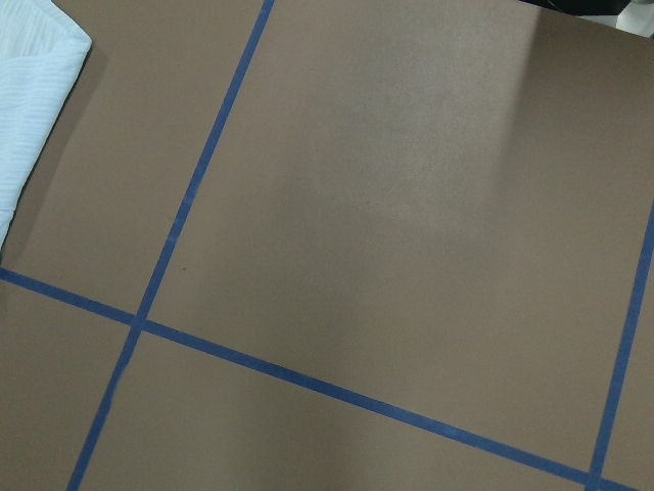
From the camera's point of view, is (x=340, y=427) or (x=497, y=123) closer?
(x=340, y=427)

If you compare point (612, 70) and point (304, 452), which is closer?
point (304, 452)

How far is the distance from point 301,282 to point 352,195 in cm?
9.0

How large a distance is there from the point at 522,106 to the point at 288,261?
0.843 ft

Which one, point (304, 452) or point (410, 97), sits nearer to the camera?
point (304, 452)

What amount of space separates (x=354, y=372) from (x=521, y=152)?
0.809ft

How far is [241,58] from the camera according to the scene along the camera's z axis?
17.79 inches

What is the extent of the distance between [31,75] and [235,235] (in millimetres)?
259

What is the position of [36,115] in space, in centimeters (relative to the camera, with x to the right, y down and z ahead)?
(-26.9, -11.9, 43.4)

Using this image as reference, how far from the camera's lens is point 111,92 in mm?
451

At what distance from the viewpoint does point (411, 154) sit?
43.0 cm

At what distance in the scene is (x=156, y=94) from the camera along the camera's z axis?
0.449 meters

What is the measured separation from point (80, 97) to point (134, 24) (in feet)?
0.295

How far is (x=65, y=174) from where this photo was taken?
1.438ft

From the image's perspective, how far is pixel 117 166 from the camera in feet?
1.436

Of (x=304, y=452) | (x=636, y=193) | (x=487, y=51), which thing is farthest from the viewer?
(x=487, y=51)

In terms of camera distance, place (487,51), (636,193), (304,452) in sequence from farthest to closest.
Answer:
(487,51) → (636,193) → (304,452)

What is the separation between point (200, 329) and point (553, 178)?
0.339 m

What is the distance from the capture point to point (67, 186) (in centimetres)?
43.6

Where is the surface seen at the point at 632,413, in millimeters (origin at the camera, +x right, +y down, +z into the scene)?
(250, 140, 387)

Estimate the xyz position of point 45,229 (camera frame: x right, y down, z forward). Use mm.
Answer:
(-257, -13, 430)

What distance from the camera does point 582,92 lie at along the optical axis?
435mm

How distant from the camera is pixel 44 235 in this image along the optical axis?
42.8 centimetres
